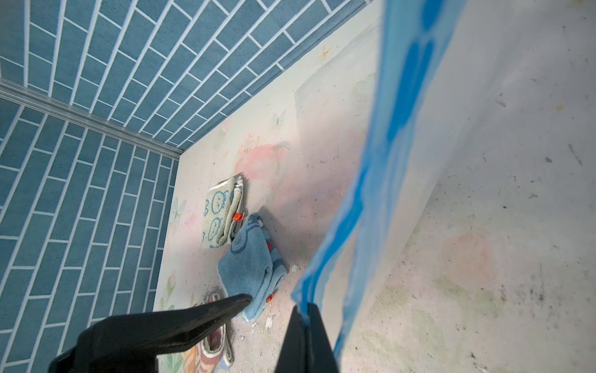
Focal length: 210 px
Q1. For the log: distance between pixel (82, 246) and pixel (149, 174) in meters? Digits only.
A1. 0.270

Q2. What's the depth to pixel (165, 112) in meters? Digits only.
A2. 0.636

Q3. Along the optical axis, what's the offset from pixel (248, 35) to pixel (82, 246) in meters? Digits only.
A3. 0.140

Q4. Is it the case that pixel (104, 309) is closer to the camera than pixel (264, 45)? Yes or no?
A4. no

Q5. Say the depth of pixel (149, 174). Answer in meters. Digits only.
A5. 0.749

Q6. Estimate how far from the lens pixel (143, 215) is. Answer in meters. Digits only.
A6. 0.708

Q7. Taking depth into account, what's the distance between pixel (248, 35) and pixel (264, 45) in meters? Digits only.
A7. 0.038

